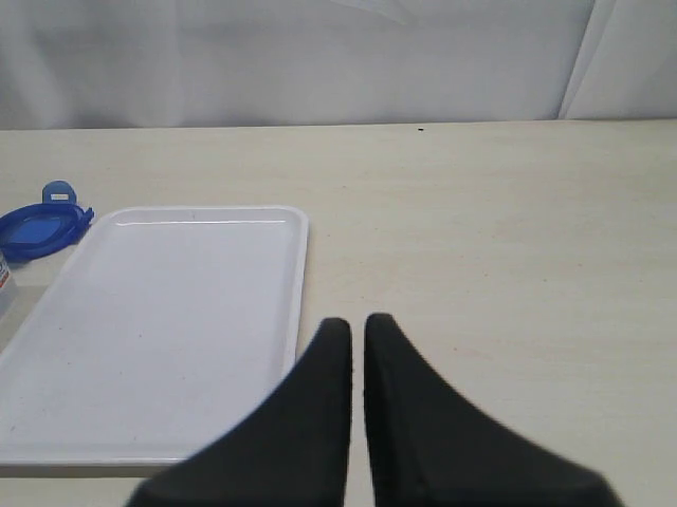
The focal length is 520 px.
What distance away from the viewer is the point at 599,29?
0.613 meters

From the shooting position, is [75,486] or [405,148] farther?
[405,148]

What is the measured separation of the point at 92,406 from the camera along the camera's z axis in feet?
1.099

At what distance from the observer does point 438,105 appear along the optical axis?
68.5 cm

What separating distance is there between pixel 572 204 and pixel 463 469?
1.717 feet

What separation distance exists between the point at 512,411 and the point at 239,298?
216 mm

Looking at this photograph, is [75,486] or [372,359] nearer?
[372,359]

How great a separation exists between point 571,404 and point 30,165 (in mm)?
601

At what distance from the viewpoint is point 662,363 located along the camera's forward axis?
0.359m

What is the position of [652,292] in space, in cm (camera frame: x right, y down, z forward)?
(25.0, 4.7, 41.8)

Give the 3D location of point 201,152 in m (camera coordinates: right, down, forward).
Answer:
(-0.164, -0.097, 0.632)

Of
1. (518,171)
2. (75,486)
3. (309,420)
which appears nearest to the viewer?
(309,420)

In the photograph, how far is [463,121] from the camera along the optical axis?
698 mm

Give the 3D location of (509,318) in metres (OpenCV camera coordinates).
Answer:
(0.130, 0.065, 0.395)

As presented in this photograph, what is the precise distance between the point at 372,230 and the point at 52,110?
19.24 inches

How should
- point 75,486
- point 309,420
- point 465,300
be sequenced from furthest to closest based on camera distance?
point 465,300 > point 75,486 > point 309,420

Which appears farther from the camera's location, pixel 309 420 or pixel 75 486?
pixel 75 486

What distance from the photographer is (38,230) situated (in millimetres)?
489

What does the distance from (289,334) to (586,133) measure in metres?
0.494

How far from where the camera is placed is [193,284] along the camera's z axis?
43.0 cm

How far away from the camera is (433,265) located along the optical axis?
0.448 m

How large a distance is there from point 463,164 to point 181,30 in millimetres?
372

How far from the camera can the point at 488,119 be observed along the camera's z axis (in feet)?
2.282
